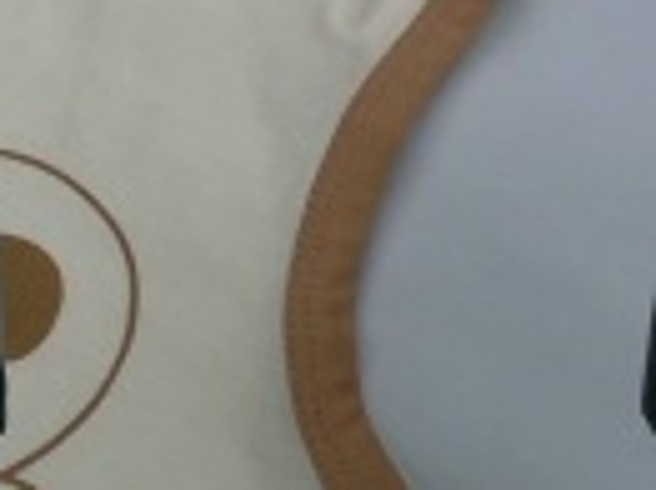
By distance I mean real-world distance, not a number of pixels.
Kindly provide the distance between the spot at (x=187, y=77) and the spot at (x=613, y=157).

8.1 centimetres

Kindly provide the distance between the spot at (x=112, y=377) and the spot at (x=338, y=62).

7.4 centimetres

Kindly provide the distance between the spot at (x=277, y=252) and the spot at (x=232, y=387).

2.6 centimetres

